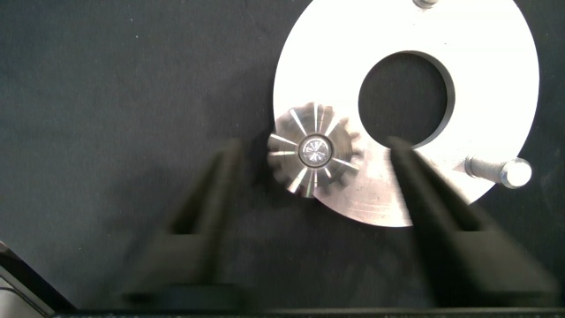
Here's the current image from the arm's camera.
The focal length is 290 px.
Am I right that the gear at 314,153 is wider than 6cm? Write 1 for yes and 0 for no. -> 0
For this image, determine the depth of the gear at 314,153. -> 11.5cm
